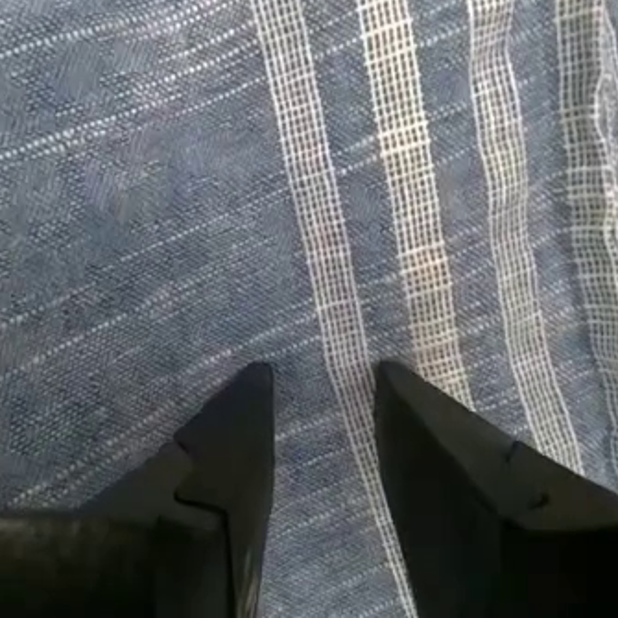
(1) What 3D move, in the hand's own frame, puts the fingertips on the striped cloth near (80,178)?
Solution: left by 3.9 cm, up by 4.0 cm and back by 0.5 cm
